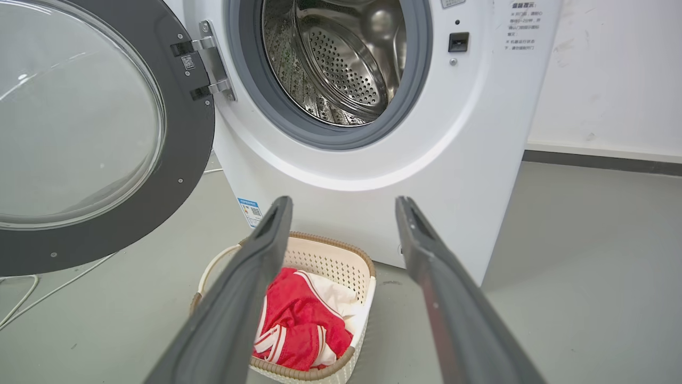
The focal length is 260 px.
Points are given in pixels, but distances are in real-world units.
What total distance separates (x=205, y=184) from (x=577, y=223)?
4.093ft

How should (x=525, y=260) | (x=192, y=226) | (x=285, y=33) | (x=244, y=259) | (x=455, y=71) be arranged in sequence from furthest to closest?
(x=192, y=226), (x=285, y=33), (x=525, y=260), (x=455, y=71), (x=244, y=259)

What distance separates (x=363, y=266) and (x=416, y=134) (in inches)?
10.11

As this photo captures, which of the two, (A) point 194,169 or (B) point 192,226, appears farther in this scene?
(B) point 192,226

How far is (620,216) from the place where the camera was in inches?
25.59

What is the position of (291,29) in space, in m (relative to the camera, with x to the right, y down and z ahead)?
(-0.137, -0.453, 0.743)

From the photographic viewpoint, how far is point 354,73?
761 millimetres

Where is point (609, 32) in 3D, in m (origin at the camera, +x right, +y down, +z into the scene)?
(0.686, -0.394, 0.622)

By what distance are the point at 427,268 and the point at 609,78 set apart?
0.977 m

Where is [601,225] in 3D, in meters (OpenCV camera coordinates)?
(0.665, 0.095, 0.637)

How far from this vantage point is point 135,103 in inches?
15.91

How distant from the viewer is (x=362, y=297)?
1.796 ft

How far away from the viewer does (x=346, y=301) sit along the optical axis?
0.552 meters

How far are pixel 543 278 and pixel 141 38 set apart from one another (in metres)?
0.871

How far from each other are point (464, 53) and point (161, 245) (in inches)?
36.96

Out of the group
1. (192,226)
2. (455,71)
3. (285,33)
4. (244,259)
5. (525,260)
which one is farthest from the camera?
(192,226)

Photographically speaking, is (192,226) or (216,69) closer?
(216,69)

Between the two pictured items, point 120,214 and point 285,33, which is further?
point 285,33

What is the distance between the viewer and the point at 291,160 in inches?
21.68

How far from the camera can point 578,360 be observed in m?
0.424

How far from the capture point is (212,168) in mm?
1185

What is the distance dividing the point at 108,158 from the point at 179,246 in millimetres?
465

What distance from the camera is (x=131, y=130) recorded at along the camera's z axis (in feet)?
1.364
